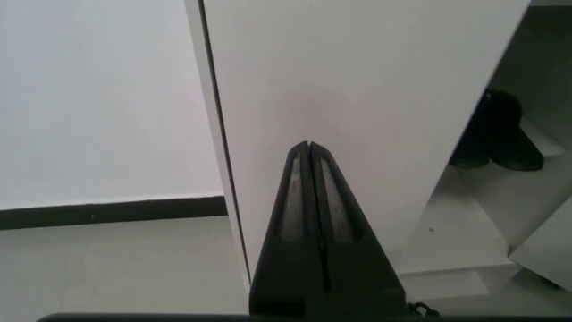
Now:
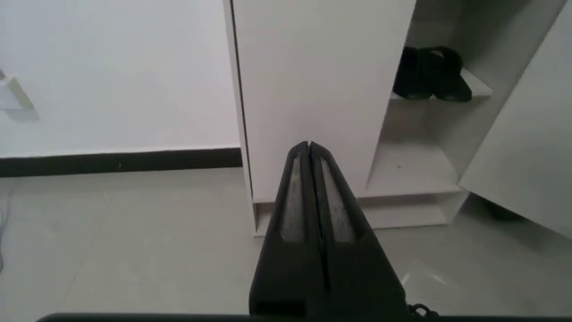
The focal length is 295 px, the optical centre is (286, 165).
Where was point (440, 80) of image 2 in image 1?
[496, 135]
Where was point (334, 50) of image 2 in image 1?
[364, 127]
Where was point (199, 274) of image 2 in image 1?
out of view
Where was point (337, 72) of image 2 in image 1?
[366, 154]
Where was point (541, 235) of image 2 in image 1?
out of view
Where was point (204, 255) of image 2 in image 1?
out of view
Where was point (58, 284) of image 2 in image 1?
out of view
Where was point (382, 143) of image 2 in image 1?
hidden
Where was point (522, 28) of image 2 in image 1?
out of view
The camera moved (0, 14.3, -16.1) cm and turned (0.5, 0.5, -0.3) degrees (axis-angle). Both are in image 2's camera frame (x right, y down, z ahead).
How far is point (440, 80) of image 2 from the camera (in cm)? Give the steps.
Match in image 1: (496, 135)
Lens distortion: small
Corrected for the turn = (496, 135) rotated by (-0.5, -0.5, 0.3) degrees = (492, 139)
Parallax in y = 139 - 80 = 59 px
Pixels from centre = 139 - 165 = -26 px
Depth = (focal length * move down - pixels from centre * move ahead) / parallax = (295 * 14.3 - (-26) * (-16.1)) / 59 = (4218.5 - 418.6) / 59 = 3799.9 / 59 = 64.4 cm
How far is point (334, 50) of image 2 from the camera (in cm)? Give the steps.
Match in image 1: (364, 127)
Lens distortion: small
Corrected for the turn = (364, 127) rotated by (-0.5, -0.5, 0.3) degrees = (361, 130)
Parallax in y = 130 - 50 = 80 px
Pixels from centre = 130 - 165 = -35 px
Depth = (focal length * move down - pixels from centre * move ahead) / parallax = (295 * 14.3 - (-35) * (-16.1)) / 80 = (4218.5 - 563.5) / 80 = 3655 / 80 = 45.7 cm
